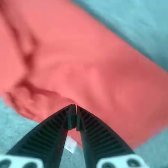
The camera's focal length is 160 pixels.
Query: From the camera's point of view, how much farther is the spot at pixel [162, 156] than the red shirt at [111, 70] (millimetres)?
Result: 58
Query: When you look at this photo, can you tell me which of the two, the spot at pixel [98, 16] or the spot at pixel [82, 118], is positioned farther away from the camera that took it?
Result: spot at pixel [98, 16]
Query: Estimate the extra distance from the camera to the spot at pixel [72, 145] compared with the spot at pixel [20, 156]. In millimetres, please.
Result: 152
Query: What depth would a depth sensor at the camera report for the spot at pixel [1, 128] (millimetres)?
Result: 222
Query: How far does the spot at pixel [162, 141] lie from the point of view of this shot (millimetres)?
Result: 223
